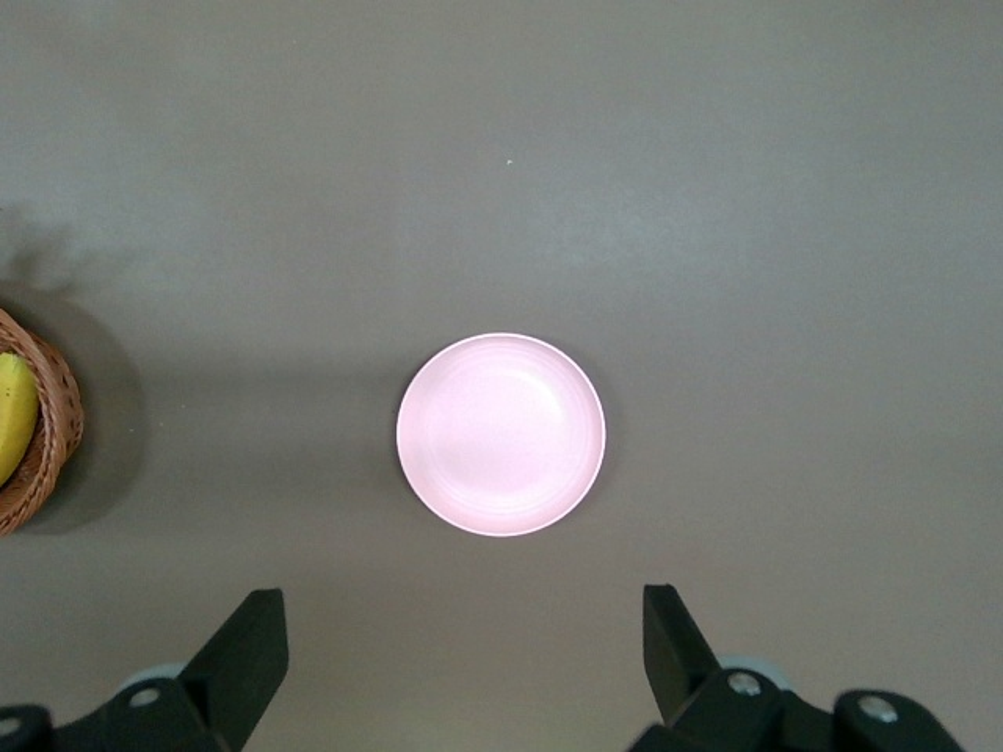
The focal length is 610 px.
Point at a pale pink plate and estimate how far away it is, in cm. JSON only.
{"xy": [499, 422], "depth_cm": 58.9}
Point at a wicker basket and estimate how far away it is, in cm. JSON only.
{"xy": [28, 486], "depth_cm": 57.5}
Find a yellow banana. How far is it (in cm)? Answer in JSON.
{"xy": [19, 392], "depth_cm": 53.3}
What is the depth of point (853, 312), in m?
0.576
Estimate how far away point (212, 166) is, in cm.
56.5
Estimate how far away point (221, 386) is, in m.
0.594
